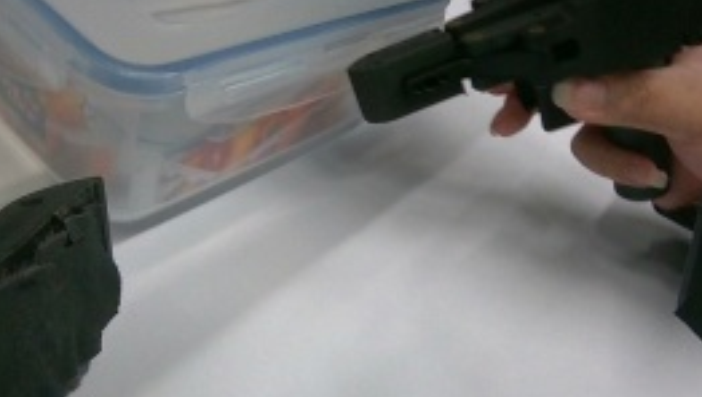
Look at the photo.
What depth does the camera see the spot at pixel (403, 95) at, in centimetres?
About 22.0 cm.
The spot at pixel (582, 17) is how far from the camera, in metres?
About 0.193 m.
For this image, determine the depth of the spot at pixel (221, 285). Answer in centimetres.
About 21.6 cm.
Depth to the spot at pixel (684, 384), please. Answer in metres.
About 0.259 m.
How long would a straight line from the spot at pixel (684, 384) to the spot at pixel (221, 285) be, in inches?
About 8.1 in.
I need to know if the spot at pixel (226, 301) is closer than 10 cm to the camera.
No.
